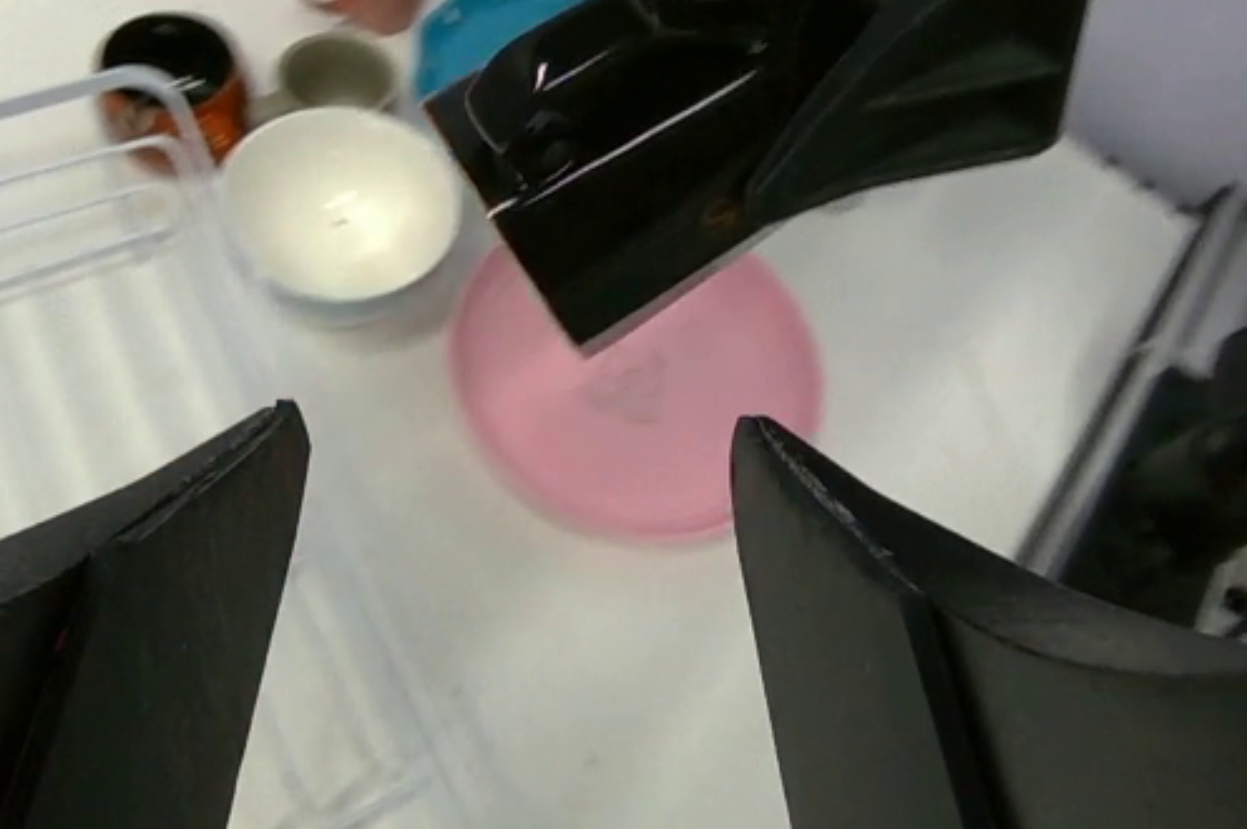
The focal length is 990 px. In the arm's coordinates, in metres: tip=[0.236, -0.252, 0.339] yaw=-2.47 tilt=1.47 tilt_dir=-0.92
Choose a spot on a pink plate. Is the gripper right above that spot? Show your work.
Pink plate: pixel (612, 438)
Spot straight below the gripper: (406, 779)
Offset right in the image ≈ 0.091 m
Offset up in the image ≈ 0.164 m
Image right, in the arm's axes = (cos(yaw), sin(yaw)) = (cos(-2.47), sin(-2.47)) = (-0.783, -0.622)
Image up, in the arm's axes = (-sin(yaw), cos(yaw)) = (0.622, -0.783)
Move = offset right × image right + offset up × image up = 0.091 × (-0.783, -0.622) + 0.164 × (0.622, -0.783) = (0.031, -0.185) m
New position = tip + move = (0.236, -0.252) + (0.031, -0.185) = (0.267, -0.437) m
Distance to move = √(0.031² + (-0.185)²) = 0.188 m
Lined up (within 0.02 m)? 0.188 ≥ 0.02, so no
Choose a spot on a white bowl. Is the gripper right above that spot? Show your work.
White bowl: pixel (343, 199)
Spot straight below the gripper: (406, 779)
Offset right in the image ≈ -0.061 m
Offset up in the image ≈ 0.283 m
Image right, in the arm's axes = (cos(yaw), sin(yaw)) = (cos(-2.47), sin(-2.47)) = (-0.783, -0.622)
Image up, in the arm's axes = (-sin(yaw), cos(yaw)) = (0.622, -0.783)
Move = offset right × image right + offset up × image up = -0.061 × (-0.783, -0.622) + 0.283 × (0.622, -0.783) = (0.224, -0.184) m
New position = tip + move = (0.236, -0.252) + (0.224, -0.184) = (0.460, -0.436) m
Distance to move = √(0.224² + (-0.184)²) = 0.290 m
Lined up (within 0.02 m)? 0.290 ≥ 0.02, so no
